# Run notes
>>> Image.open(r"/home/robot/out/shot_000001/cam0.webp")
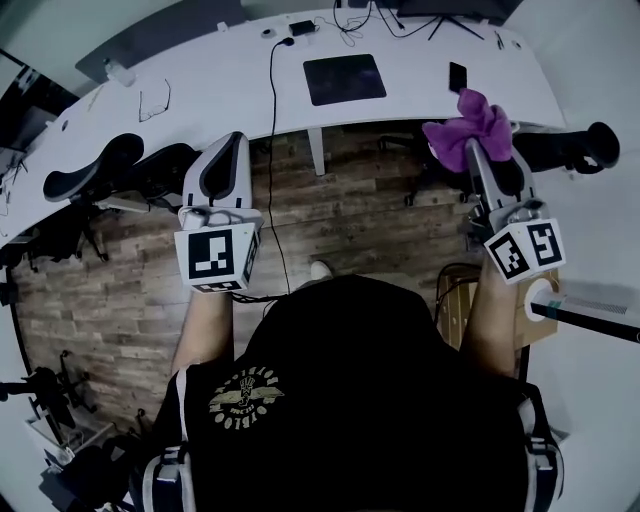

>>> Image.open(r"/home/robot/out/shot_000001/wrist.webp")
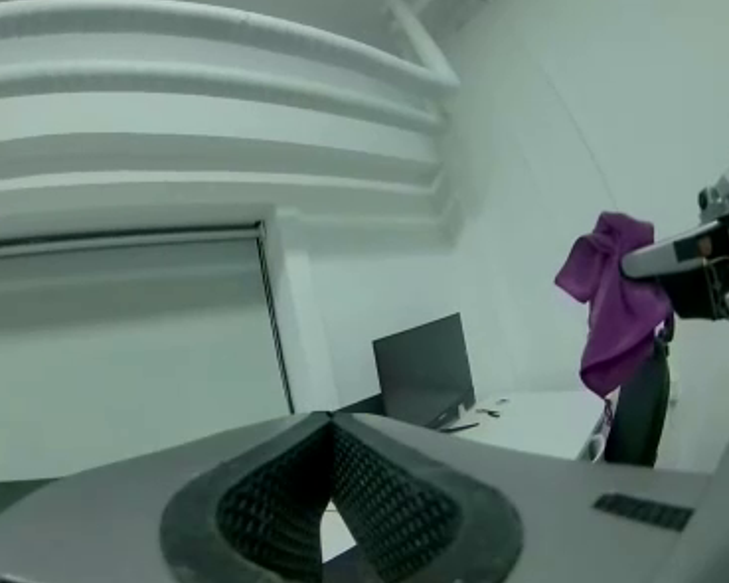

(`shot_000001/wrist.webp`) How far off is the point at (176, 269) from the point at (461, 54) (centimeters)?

186.1 centimeters

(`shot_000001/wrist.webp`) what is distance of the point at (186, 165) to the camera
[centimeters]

90.0 centimeters

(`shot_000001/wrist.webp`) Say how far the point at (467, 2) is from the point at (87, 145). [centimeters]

207.0 centimeters

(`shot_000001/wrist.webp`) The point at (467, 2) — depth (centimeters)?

128.9 centimeters

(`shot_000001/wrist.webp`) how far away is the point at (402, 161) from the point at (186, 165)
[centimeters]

99.0 centimeters

